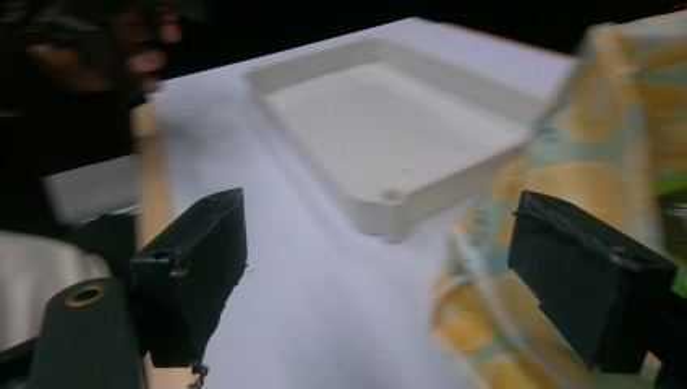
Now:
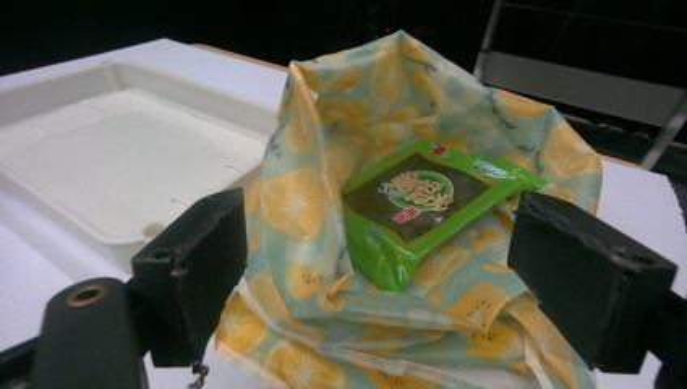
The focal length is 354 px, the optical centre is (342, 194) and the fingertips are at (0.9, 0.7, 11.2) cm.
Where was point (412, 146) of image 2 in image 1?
out of view
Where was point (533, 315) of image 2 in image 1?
out of view
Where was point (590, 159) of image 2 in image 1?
out of view
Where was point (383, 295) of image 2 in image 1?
out of view
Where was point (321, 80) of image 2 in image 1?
[640, 50]
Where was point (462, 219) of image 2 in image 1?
out of view
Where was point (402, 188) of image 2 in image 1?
out of view
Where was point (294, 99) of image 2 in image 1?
[592, 74]
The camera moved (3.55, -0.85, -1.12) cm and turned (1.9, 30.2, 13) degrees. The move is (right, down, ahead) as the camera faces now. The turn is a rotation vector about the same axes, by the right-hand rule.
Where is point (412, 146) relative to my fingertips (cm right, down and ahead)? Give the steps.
In image 1: out of view, so can't triangulate
Estimated depth ~ 32.6 cm
Right of the camera = (x - centre x) * depth / focal length = (412 - 342) * 32.6 / 354 = 6.4 cm
Down from the camera = (y - centre y) * depth / focal length = (146 - 194) * 32.6 / 354 = -4.4 cm
From the fingertips = (right, down, depth) - fingertips = (6.4, -4.4, 32.6) - (0.9, 0.7, 11.2) = (5.5, -5.1, 21.4) cm
Is that point where the fingertips would close? no
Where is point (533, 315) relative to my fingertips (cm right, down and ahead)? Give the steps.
In image 1: out of view, so can't triangulate
Estimated depth ~ 19.1 cm
Right of the camera = (x - centre x) * depth / focal length = (533 - 342) * 19.1 / 354 = 10.3 cm
Down from the camera = (y - centre y) * depth / focal length = (315 - 194) * 19.1 / 354 = 6.5 cm
From the fingertips = (right, down, depth) - fingertips = (10.3, 6.5, 19.1) - (0.9, 0.7, 11.2) = (9.4, 5.8, 7.9) cm
Is that point where the fingertips would close? no
